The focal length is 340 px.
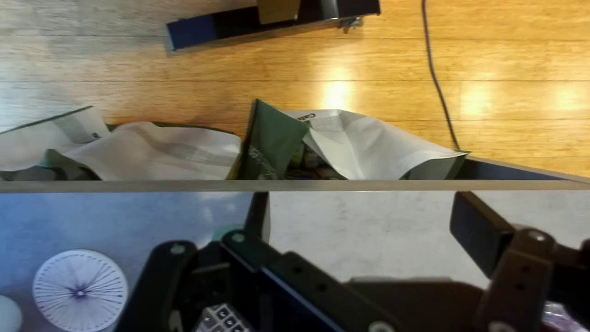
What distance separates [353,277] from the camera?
0.427 m

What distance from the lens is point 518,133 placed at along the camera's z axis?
1.268 metres

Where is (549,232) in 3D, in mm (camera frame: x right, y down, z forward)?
(336, 86, 451)

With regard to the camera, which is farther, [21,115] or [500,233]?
[21,115]

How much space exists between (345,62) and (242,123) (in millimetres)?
410

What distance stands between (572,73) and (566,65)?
0.039 metres

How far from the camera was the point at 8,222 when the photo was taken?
0.386 metres

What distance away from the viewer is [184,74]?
1.110 meters

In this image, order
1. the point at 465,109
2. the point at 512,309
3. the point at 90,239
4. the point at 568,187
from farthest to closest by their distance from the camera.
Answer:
the point at 465,109, the point at 568,187, the point at 90,239, the point at 512,309

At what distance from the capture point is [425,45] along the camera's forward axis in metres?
1.179

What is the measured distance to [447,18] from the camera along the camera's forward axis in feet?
3.865

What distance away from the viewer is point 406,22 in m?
1.161

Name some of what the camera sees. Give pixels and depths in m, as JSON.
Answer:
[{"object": "disc", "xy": [80, 291], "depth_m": 0.397}, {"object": "cup", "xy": [8, 314], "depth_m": 0.388}]

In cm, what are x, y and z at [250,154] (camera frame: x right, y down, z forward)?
(-14.4, -4.1, 103.9)

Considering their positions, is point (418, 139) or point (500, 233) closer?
point (500, 233)

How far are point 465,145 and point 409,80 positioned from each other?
1.080 ft

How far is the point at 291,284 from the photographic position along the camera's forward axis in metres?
0.086

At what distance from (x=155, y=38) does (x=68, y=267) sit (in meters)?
0.894
